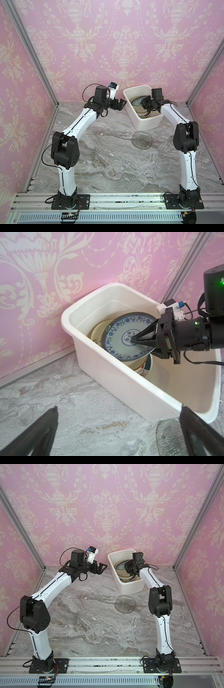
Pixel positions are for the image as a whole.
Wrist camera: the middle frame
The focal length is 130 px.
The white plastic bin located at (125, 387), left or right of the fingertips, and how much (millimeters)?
right 16 millimeters
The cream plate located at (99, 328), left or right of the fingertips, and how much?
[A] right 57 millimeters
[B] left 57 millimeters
B
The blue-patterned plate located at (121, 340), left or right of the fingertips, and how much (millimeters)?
right 10 millimeters
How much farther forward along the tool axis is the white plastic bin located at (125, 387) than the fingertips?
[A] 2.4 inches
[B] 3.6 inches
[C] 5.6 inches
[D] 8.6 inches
C
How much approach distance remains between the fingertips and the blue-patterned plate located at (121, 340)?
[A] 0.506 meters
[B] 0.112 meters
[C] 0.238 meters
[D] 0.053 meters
C
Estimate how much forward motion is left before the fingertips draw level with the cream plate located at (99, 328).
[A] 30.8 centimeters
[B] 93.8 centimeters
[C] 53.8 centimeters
A
